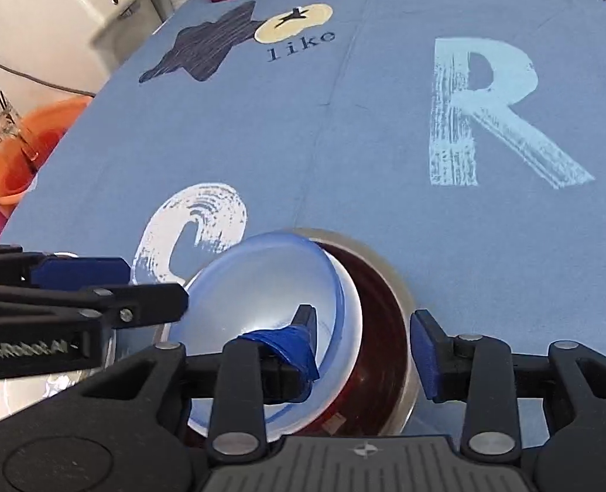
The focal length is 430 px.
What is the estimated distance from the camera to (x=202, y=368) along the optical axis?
0.309 ft

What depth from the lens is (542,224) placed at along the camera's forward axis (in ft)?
0.79

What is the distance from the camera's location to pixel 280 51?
474 mm

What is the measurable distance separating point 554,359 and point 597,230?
0.20m

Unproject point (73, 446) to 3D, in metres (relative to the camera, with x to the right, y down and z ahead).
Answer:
(-0.035, 0.030, 0.054)

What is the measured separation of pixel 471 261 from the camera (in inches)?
9.69

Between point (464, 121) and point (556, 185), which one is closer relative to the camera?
point (556, 185)

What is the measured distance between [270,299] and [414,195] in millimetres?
128

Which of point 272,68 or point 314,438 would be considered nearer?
point 314,438

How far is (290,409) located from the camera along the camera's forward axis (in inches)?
6.77

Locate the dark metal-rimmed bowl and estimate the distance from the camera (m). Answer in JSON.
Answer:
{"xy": [380, 296], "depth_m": 0.208}

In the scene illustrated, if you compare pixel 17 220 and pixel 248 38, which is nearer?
pixel 17 220

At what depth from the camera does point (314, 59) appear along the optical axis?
437 millimetres

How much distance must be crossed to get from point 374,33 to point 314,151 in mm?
191

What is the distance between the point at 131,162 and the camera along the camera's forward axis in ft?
1.44

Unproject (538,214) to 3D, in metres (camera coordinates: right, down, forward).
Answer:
(0.147, -0.018, 0.246)

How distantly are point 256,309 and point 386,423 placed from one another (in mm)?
92

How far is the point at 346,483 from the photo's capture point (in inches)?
2.00
